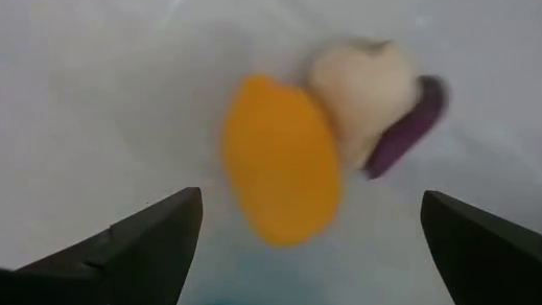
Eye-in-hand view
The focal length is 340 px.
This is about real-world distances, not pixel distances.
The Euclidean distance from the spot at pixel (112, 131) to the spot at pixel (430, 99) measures 149 millimeters.
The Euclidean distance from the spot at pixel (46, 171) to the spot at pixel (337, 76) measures 141 millimeters.
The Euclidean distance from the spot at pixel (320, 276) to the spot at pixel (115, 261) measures 159 millimeters.
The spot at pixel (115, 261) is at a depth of 63 millimeters.
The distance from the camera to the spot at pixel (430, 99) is 152 millimeters.
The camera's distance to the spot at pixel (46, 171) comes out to 162 millimeters.
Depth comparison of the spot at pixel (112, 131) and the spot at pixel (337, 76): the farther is the spot at pixel (112, 131).
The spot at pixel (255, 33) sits 157 millimeters from the camera.
